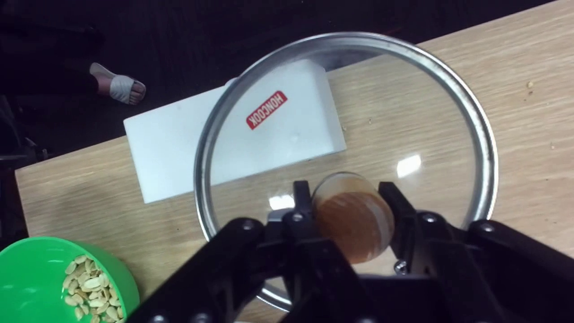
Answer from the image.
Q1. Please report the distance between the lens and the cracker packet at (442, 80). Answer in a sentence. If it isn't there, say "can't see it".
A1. can't see it

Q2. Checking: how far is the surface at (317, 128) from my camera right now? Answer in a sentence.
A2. It's 9.8 inches away.

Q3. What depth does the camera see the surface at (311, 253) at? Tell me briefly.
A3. 3.8 inches or so.

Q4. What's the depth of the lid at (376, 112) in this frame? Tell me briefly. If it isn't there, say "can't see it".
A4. Maybe 11.7 inches.

